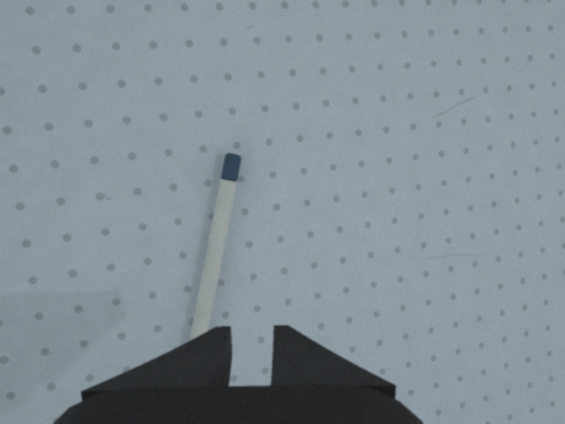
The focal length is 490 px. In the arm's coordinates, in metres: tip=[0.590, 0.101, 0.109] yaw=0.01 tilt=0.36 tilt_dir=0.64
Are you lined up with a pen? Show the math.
Pen: at (215, 245)
Spot straight below the gripper: (216, 293)
Gap right in the image ≈ -0.001 m
Gap up in the image ≈ 0.024 m
Image right, in the arm's axes = (cos(yaw), sin(yaw)) = (cos(0.01), sin(0.01)) = (1.000, 0.010)
Image up, in the arm's axes = (-sin(yaw), cos(yaw)) = (-0.010, 1.000)
Move = gap right * image right + gap up * image up = -0.001 * (1.000, 0.010) + 0.024 * (-0.010, 1.000) = (-0.001, 0.024) m
Goal = tip + move = (0.590, 0.101) + (-0.001, 0.024) = (0.589, 0.125) m
Length of the move = sqrt((-0.001)^2 + 0.024^2) = 0.024 m
Lined up (within 0.02 m)? 0.024 >= 0.02, so no
